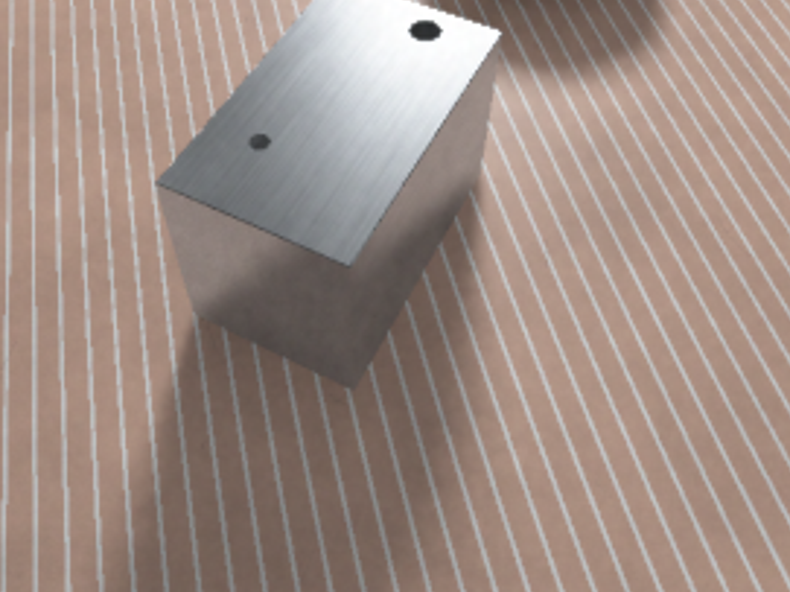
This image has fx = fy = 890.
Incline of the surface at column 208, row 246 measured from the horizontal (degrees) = 90
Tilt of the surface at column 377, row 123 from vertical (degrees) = 90
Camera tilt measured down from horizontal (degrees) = 58
